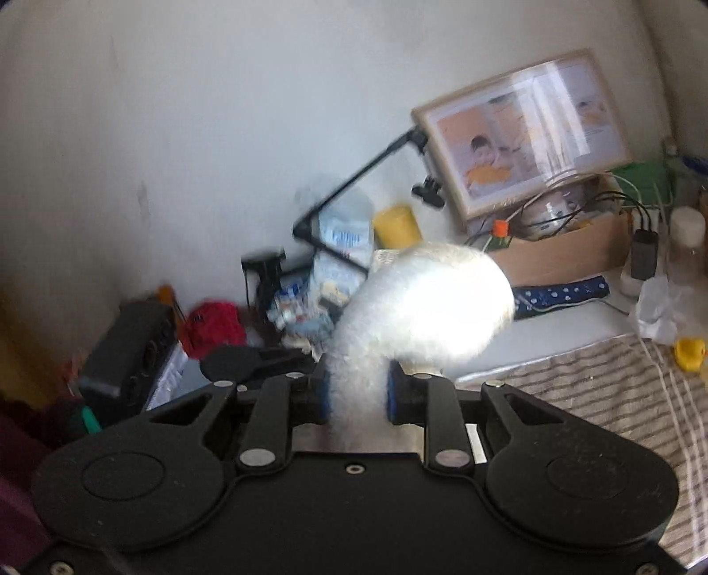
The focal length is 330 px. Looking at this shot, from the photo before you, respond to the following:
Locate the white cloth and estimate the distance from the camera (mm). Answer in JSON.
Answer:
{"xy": [425, 305], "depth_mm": 119}

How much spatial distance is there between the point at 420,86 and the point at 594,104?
1.038 feet

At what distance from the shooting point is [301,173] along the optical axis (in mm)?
640

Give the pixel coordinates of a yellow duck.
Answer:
(688, 352)

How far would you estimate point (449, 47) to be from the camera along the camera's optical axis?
43.7 cm

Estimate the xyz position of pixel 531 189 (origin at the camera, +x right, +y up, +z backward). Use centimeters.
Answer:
(30.2, 17.1, -49.4)

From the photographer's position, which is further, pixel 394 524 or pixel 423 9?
pixel 423 9

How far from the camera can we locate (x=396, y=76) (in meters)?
0.49

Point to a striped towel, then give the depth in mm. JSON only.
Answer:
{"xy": [598, 389], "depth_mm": 295}

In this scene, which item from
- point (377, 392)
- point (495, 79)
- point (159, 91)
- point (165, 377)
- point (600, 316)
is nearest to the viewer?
point (377, 392)

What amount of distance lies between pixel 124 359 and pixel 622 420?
1.422 feet

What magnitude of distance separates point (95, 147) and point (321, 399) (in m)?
1.08

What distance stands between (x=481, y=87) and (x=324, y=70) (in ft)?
0.93

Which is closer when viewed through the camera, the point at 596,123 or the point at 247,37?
the point at 596,123

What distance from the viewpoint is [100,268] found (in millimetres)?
996

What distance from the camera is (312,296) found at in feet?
1.80

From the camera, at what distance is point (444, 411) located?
7.7 centimetres

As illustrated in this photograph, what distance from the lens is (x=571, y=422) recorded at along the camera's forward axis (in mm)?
61

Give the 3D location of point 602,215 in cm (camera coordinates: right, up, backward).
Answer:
(38.0, 11.2, -39.7)

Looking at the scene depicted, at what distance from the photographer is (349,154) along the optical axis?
0.60 m
